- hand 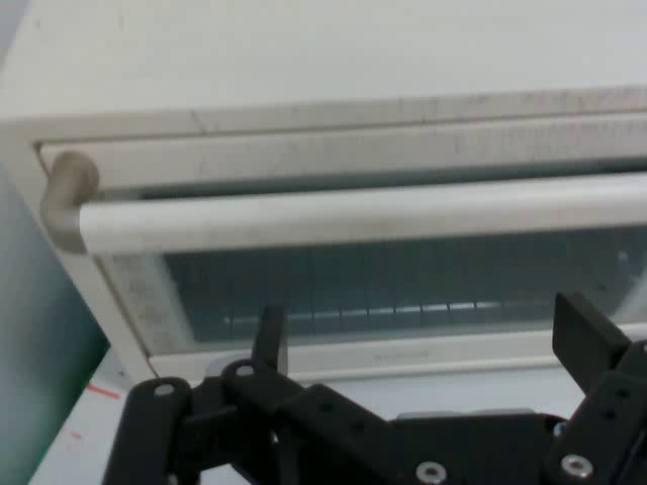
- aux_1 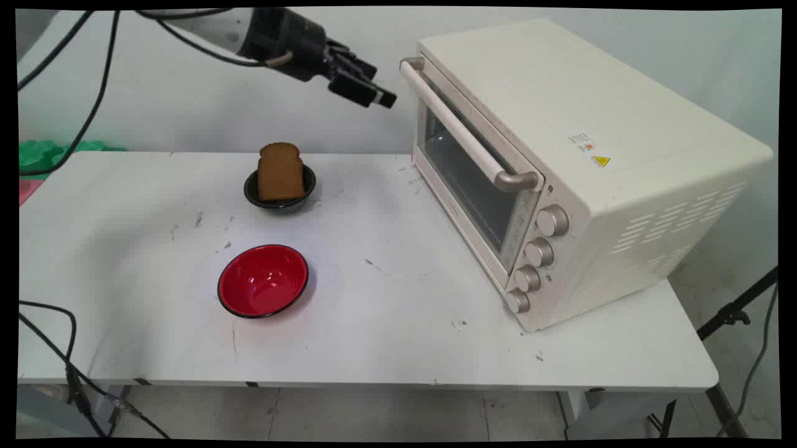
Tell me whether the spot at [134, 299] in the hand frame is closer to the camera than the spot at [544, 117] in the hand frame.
Nope
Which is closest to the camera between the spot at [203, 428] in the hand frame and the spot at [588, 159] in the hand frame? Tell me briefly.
The spot at [203, 428] in the hand frame, it seems.
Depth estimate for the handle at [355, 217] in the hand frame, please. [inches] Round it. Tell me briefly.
11 in from the camera.
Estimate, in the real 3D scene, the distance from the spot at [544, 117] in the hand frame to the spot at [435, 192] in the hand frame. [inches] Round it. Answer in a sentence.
It's about 3 in.
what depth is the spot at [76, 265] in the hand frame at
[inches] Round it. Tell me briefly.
Maybe 14 in.
